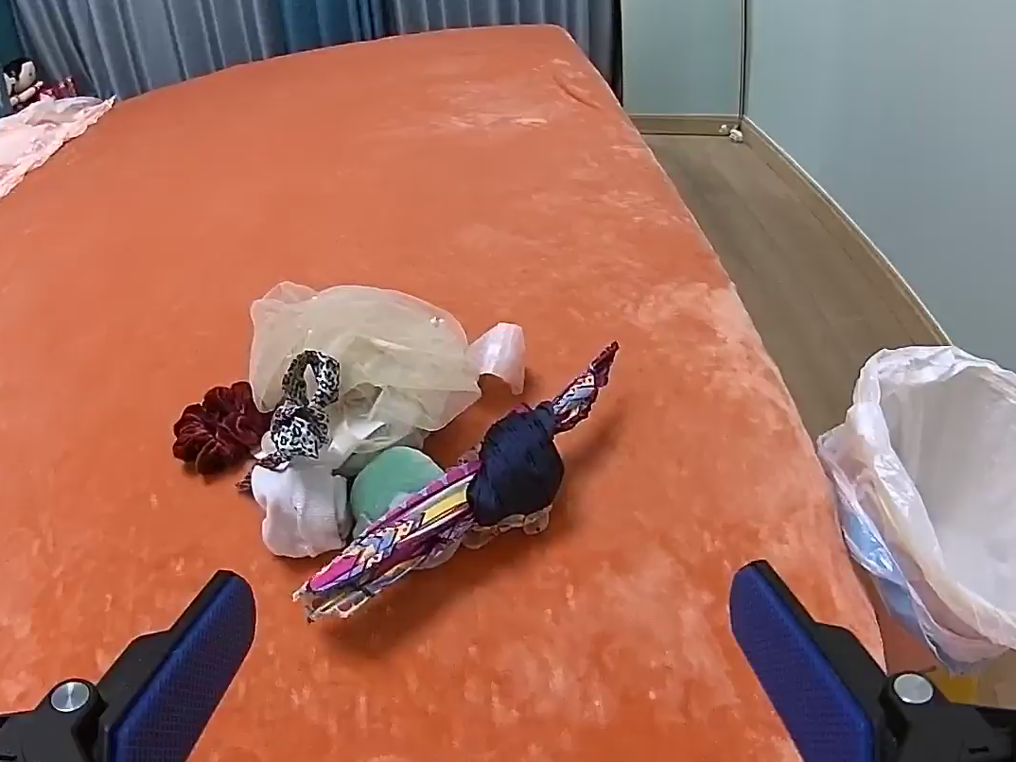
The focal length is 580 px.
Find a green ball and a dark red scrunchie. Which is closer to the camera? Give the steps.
Green ball: at (399, 469), depth ≈ 33.6 cm
Dark red scrunchie: at (220, 430), depth ≈ 39.3 cm
Depths: 33.6 < 39.3
Answer: green ball
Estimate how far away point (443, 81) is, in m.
1.005
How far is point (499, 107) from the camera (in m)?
0.864
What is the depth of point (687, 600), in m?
0.303
